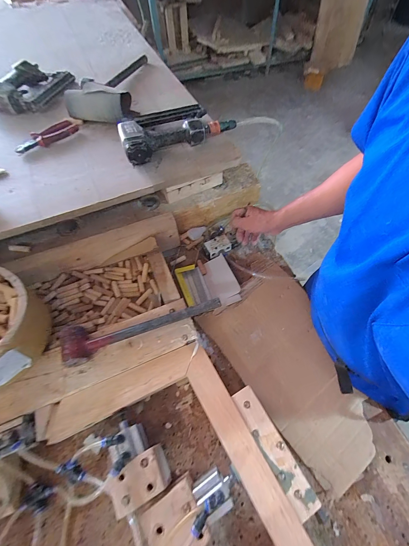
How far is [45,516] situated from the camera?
425 mm

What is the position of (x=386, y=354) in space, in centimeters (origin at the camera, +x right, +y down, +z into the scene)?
(21.1, 9.4, 26.5)

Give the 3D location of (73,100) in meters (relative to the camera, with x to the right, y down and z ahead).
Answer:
(-0.324, -0.433, 0.651)

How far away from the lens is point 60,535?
0.410 m

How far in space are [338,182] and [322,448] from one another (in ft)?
1.683

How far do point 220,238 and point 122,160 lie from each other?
1.013 ft

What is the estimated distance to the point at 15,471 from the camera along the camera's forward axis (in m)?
0.429

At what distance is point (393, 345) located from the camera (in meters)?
0.251

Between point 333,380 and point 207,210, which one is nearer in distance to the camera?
point 333,380

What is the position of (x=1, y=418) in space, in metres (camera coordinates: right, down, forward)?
(-0.354, 0.258, 0.454)

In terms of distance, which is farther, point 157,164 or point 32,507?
point 157,164

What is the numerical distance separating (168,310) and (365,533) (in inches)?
20.48

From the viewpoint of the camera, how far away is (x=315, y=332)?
0.549 metres

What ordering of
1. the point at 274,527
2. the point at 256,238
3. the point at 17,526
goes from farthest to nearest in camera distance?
1. the point at 256,238
2. the point at 17,526
3. the point at 274,527

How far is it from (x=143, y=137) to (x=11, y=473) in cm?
67.7

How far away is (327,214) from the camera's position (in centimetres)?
51.2

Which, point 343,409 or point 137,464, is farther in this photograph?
point 343,409

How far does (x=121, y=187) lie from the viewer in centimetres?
56.5

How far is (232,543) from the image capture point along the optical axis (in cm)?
39.1

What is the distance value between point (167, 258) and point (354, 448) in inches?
23.14

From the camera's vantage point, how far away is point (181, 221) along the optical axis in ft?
2.211

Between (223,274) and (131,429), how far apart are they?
1.260 ft

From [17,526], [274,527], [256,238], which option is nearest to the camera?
[274,527]
